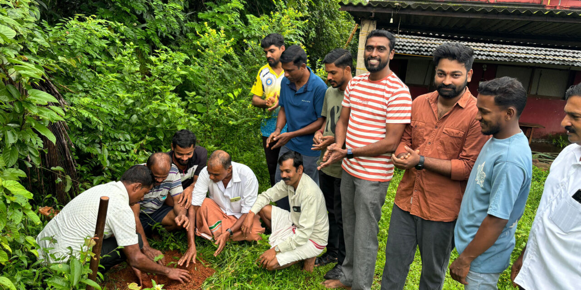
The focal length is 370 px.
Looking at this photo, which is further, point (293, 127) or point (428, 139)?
point (293, 127)

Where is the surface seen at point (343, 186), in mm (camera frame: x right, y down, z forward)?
(438, 345, 3020)

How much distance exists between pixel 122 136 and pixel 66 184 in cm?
74

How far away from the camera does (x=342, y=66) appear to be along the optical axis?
3.23 m

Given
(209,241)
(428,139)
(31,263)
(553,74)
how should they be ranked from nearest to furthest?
(428,139), (31,263), (209,241), (553,74)

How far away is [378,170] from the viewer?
9.14ft

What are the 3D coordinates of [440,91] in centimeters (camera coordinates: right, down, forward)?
(96, -34, 235)

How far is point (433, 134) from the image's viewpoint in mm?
2422

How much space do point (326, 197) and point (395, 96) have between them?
1352 mm

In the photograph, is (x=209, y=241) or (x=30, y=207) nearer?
(x=30, y=207)

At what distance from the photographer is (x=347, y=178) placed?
2.97m

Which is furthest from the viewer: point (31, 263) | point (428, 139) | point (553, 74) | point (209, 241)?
point (553, 74)

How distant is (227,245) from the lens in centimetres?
373

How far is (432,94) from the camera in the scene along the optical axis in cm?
255

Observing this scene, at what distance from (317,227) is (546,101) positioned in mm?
9533

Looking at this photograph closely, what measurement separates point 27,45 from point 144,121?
1.48 m

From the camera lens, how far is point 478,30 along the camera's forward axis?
339 inches

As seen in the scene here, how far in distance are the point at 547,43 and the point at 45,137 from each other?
10.2 metres

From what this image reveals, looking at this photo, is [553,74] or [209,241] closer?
[209,241]

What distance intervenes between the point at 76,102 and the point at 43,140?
0.51m

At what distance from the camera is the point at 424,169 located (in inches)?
96.0

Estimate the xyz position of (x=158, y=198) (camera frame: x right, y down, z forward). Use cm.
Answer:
(-136, 55, 379)

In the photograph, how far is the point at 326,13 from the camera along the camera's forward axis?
11672 millimetres
